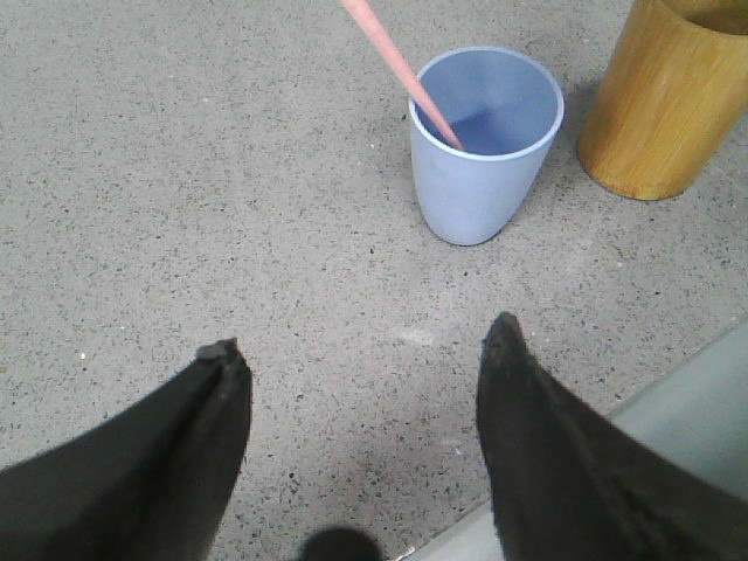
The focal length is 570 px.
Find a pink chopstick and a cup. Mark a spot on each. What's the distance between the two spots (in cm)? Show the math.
Pink chopstick: at (411, 87), depth ≈ 27.9 cm
Cup: at (499, 99), depth ≈ 33.1 cm
Difference across the image ≈ 5.4 cm
Depth difference = 33.1 − 27.9 = 5.2 cm
Straight-line distance = √(difference across the image² + depth difference²) = √(5.4² + 5.2²) = 7.5 cm
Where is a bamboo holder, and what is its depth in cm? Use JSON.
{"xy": [671, 98], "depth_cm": 31.2}
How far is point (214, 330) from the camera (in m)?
0.35
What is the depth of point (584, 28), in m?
0.47
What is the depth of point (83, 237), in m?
0.39
